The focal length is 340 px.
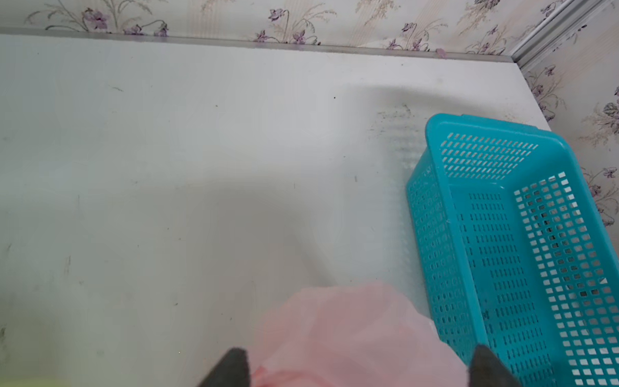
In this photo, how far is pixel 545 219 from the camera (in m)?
0.46

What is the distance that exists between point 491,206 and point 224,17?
1.456 feet

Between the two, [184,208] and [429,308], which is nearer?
[184,208]

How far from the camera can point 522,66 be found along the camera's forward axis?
0.71 m

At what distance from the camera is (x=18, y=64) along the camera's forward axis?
354 millimetres

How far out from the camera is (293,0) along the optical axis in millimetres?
441

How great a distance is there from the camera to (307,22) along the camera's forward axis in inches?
18.92

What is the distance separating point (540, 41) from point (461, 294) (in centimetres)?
63.4

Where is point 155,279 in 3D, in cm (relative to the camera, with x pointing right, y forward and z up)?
(-12.9, 32.7, -6.8)

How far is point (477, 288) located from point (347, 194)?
8.18 inches

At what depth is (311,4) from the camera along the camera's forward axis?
1.492 ft

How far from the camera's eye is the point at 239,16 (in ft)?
1.45

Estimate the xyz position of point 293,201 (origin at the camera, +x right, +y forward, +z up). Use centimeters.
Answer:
(-1.5, 39.3, -0.8)

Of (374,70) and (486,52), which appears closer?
(374,70)

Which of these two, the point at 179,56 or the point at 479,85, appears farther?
the point at 479,85

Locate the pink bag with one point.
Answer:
(353,335)

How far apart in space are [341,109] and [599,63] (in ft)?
1.83

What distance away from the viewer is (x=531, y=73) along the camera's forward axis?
0.71 meters
